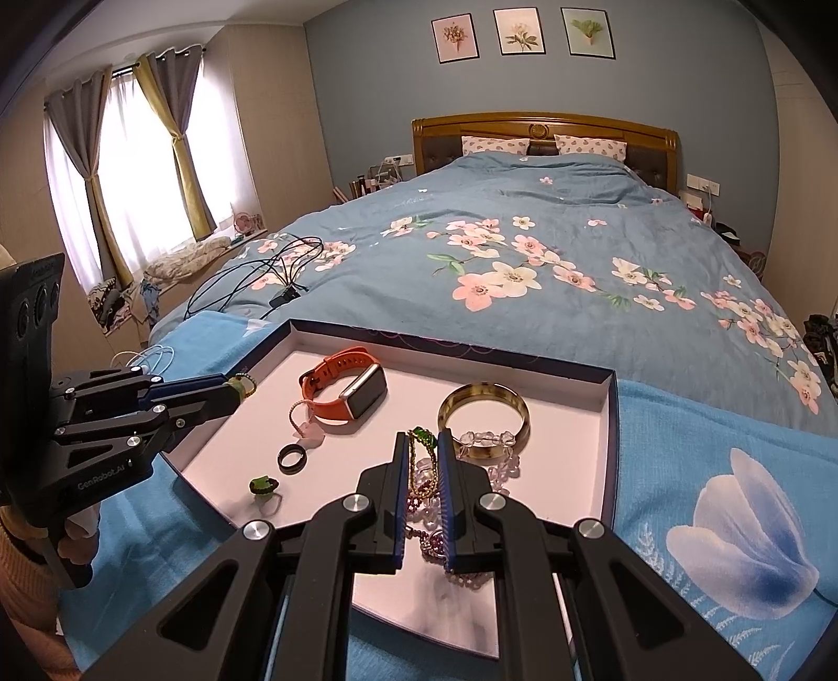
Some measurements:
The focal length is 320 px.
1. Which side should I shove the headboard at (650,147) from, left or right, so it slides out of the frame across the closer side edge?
left
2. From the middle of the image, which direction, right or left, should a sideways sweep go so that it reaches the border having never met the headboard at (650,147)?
left
